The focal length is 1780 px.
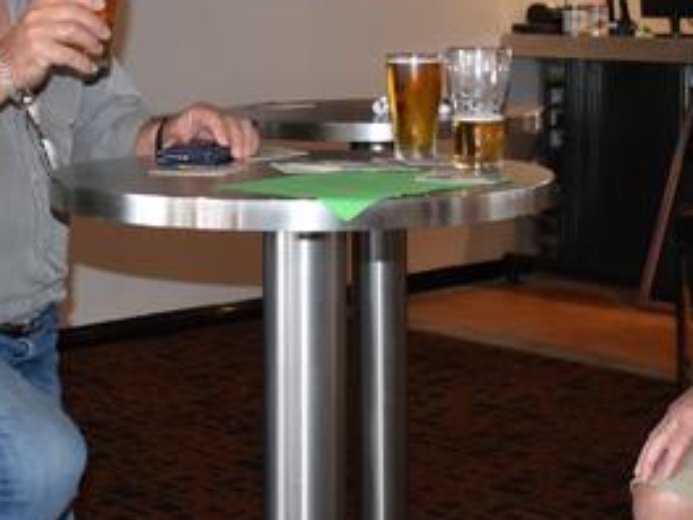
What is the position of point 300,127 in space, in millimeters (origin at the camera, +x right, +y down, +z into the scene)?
(-84, -245, 3289)

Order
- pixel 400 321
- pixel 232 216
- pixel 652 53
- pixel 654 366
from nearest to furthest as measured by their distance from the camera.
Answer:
pixel 232 216, pixel 400 321, pixel 654 366, pixel 652 53

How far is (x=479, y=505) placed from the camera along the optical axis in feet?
13.7

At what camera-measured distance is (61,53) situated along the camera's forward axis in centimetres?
215

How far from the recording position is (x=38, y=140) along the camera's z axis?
101 inches

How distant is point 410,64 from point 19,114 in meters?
0.60

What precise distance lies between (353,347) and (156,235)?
2.70m

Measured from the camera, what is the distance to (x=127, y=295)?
6.27 metres

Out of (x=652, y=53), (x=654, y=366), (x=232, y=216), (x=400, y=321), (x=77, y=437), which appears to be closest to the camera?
(x=232, y=216)

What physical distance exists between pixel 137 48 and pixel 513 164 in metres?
4.01

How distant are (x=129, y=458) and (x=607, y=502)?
1253 mm

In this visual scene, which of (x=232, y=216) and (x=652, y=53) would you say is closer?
(x=232, y=216)

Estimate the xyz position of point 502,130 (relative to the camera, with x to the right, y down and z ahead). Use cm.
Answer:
(20, -17, 229)

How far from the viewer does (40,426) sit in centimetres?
234

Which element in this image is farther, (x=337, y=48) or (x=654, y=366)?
(x=337, y=48)

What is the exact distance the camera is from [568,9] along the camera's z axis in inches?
291

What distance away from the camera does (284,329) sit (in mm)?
2156

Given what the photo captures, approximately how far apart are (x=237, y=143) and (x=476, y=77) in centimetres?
36

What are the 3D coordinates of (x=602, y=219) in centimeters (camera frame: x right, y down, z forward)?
(102, -16, 707)

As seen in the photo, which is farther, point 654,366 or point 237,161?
point 654,366

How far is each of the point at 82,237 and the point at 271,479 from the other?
4001mm

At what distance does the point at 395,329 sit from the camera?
298 centimetres

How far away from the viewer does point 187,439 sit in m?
4.80
